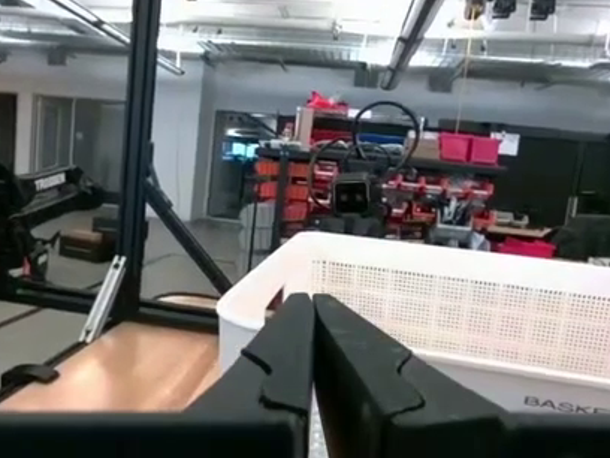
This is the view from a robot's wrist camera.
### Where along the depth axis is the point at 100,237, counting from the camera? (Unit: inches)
135.0

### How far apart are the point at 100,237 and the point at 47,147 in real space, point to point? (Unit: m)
1.760

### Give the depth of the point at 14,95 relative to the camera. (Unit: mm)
4458

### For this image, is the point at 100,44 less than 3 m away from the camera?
No.

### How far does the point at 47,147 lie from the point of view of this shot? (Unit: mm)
4544

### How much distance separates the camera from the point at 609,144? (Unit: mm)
3836

